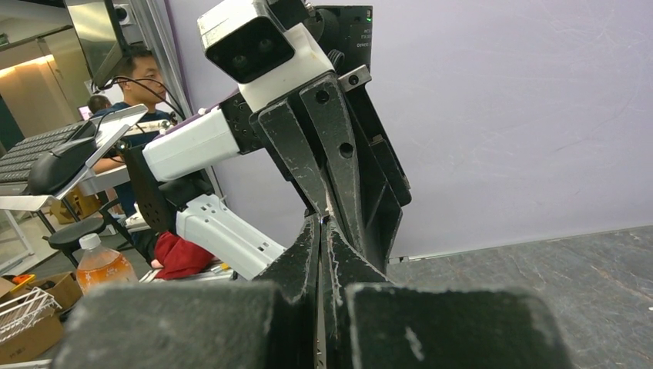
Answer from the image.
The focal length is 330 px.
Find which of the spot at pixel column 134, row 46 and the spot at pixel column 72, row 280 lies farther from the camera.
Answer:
spot at pixel column 72, row 280
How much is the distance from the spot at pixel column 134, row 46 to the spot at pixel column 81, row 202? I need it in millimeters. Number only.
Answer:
3577
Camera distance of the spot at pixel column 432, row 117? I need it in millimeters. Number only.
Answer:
632
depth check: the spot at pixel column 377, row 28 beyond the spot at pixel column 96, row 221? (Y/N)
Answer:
N
